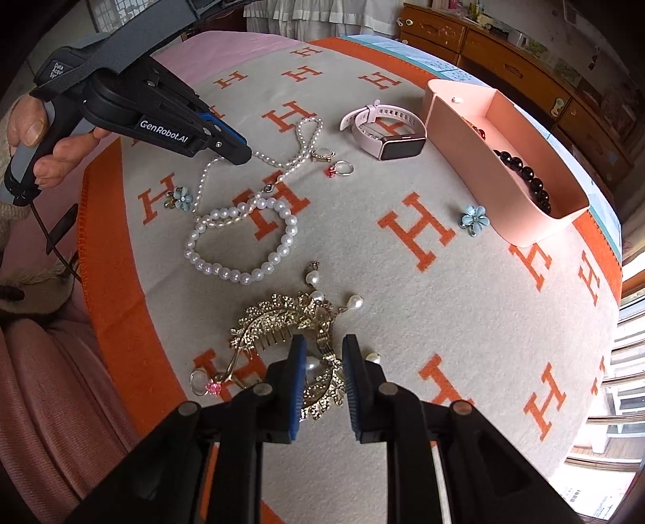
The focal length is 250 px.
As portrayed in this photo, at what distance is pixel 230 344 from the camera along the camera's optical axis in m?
0.14

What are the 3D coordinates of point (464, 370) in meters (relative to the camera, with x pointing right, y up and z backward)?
(0.087, -0.057, -0.127)

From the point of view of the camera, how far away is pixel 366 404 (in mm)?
75

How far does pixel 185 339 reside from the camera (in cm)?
13.7

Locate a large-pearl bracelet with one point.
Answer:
[242, 242]

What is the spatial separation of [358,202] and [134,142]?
1.049ft

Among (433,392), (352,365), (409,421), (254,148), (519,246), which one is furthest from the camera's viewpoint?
(254,148)

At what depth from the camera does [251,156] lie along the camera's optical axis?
18.9cm

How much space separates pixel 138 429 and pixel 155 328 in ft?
0.26

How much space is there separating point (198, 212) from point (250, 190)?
0.150 feet

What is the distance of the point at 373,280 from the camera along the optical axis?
14.8cm

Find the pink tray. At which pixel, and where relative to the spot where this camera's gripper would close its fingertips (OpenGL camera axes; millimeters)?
(504,169), offset (126, 112, 3)

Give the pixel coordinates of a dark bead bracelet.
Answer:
(524, 175)

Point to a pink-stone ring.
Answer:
(202, 383)

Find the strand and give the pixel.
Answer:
(300, 155)

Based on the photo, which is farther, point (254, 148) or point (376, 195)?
point (254, 148)

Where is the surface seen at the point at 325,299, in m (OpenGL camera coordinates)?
(0.001, -0.013, -0.144)

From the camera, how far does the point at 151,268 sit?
0.15 meters

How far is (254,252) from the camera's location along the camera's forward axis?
157 mm

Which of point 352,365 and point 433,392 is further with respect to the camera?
point 433,392

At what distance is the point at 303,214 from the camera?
0.544 ft

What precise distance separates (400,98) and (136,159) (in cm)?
32.5
